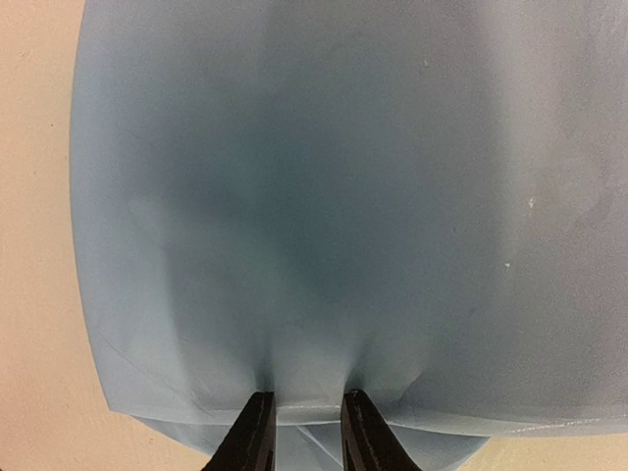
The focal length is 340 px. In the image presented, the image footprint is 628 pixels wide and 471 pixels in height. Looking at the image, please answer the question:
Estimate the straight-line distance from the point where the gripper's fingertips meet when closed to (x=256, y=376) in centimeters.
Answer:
2.0

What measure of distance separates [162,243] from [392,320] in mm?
71

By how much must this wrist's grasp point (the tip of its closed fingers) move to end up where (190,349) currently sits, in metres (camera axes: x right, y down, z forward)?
(-0.039, -0.015, 0.006)

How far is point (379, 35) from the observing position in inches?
3.05

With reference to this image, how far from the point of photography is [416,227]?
0.082 metres

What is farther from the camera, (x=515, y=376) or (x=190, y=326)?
(x=190, y=326)

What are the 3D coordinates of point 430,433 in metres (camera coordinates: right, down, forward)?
(0.036, 0.058, 0.083)

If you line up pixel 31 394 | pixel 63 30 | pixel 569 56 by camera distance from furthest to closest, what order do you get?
pixel 31 394 > pixel 63 30 > pixel 569 56

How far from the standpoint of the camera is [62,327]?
0.372 ft

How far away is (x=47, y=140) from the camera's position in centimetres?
10.4

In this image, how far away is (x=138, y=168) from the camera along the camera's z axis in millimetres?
96

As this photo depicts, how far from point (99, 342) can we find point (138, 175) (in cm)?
6.7

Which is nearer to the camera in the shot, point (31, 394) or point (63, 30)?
point (63, 30)

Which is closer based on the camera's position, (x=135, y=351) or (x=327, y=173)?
(x=327, y=173)

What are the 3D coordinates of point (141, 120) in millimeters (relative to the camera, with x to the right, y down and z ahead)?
(-52, -37, 94)

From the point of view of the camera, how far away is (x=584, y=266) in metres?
0.073

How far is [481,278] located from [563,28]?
7.8 cm

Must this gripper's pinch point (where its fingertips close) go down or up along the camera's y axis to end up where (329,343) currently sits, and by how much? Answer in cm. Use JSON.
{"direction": "up", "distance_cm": 2.2}

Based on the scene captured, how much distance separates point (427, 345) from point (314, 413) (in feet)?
0.125

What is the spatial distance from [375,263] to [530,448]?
0.284 ft

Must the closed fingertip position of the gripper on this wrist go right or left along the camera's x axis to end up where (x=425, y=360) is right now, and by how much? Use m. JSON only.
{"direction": "right", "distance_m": 0.029}

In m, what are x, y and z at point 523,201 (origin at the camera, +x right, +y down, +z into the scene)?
(0.056, -0.009, 0.075)

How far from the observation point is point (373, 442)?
0.066 meters

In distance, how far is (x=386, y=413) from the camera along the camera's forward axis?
8.5 cm

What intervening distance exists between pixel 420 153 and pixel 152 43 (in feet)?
0.296

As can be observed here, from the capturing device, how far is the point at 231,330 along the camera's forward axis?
0.095 m

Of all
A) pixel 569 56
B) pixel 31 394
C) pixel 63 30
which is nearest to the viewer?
pixel 569 56
